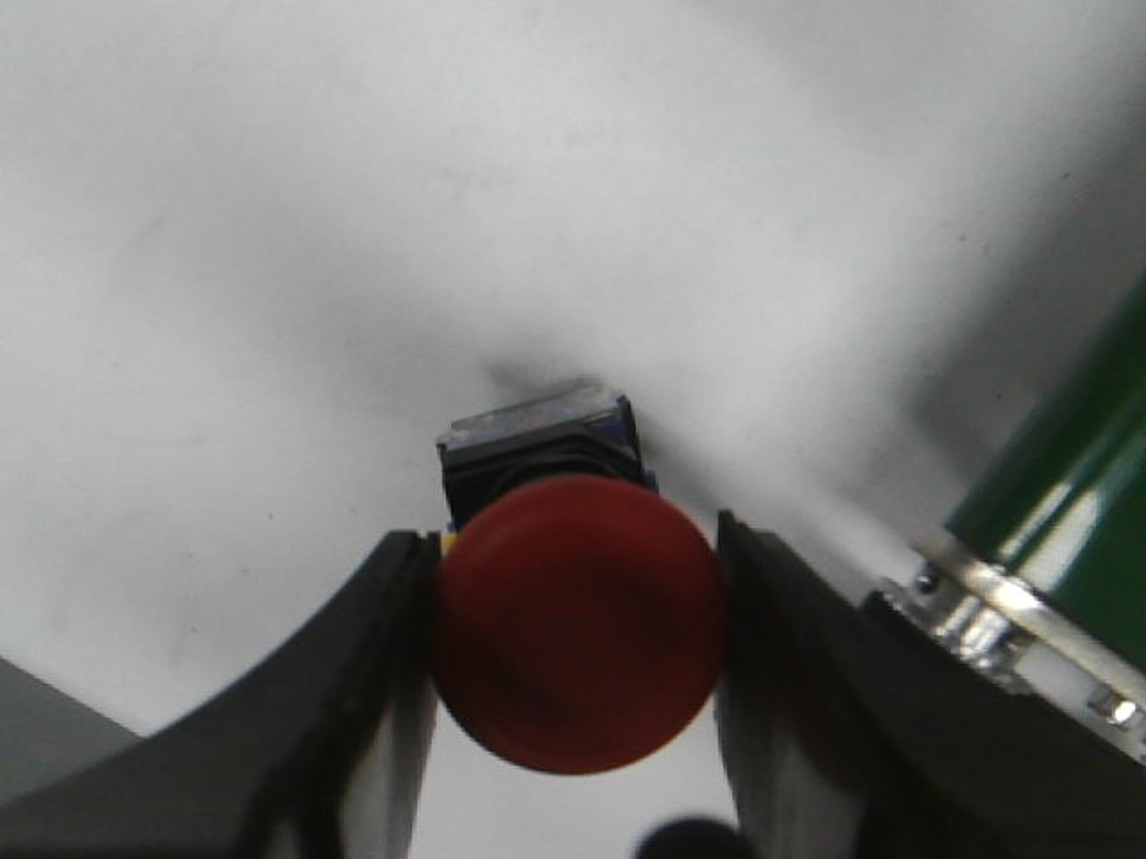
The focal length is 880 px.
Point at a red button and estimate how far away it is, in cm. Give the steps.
Position in the image: (579, 607)
Edges: (578, 476), (578, 772)
Apparent span = 772 - 476 = 296 px
Actual span: about 3.8 cm
Distance = focal length * actual span / apparent span = 880 * 3.8 / 296 = 11.3 cm
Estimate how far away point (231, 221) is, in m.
0.179
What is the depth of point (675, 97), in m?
0.184
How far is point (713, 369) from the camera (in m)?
0.195
